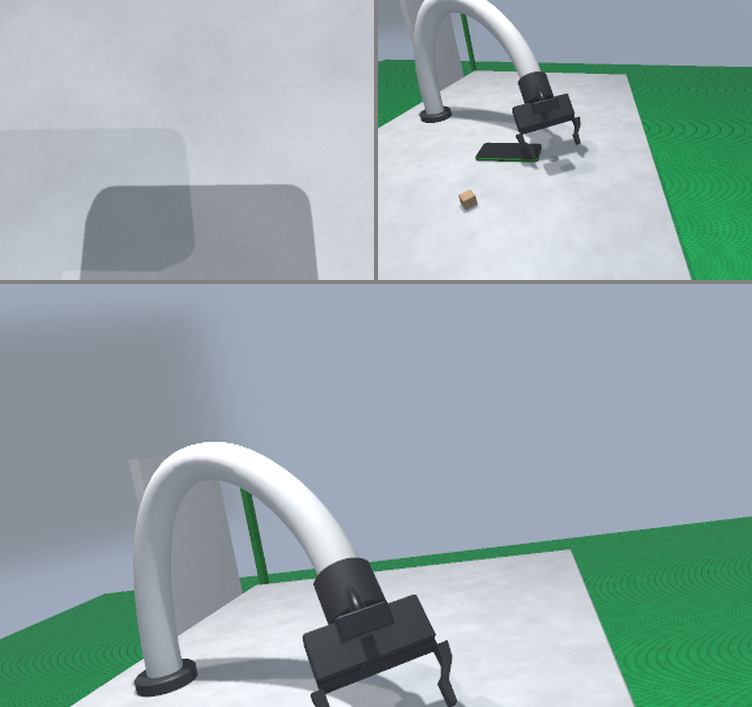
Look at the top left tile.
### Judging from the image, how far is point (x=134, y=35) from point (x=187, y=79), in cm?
2.9 centimetres

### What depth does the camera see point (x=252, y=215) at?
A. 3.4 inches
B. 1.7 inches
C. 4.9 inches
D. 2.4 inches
C

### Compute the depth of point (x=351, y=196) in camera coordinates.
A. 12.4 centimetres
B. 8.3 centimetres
A

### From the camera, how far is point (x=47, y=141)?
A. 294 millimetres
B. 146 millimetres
B

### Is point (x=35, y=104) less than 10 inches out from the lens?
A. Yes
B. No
A

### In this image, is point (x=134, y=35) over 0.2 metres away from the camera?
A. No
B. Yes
A

